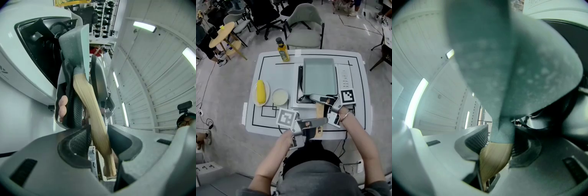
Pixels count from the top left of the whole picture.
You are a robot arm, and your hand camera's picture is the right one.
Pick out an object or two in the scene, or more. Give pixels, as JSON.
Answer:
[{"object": "rectangular pale-teal pan", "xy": [528, 69]}]

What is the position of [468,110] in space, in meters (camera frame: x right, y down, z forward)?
(-1.421, 0.783, 3.681)

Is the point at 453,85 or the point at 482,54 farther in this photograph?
the point at 453,85

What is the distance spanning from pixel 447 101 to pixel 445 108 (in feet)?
0.87

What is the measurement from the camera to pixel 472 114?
14.437 feet

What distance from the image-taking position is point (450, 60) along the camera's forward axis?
1.62m

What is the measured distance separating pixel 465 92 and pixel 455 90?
0.88 m

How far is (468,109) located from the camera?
12.262 feet

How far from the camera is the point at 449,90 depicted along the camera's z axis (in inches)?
80.54

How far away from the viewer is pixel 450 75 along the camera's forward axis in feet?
6.50

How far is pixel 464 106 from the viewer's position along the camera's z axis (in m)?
2.92

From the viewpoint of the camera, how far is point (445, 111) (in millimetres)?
1874

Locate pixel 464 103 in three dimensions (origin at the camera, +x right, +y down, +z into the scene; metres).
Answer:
(-1.322, 0.271, 2.959)

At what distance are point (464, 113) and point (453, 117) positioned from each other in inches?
36.31

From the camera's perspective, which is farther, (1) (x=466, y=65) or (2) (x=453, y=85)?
(2) (x=453, y=85)

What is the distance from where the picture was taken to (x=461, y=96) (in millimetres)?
2867

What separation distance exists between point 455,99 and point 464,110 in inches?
38.49
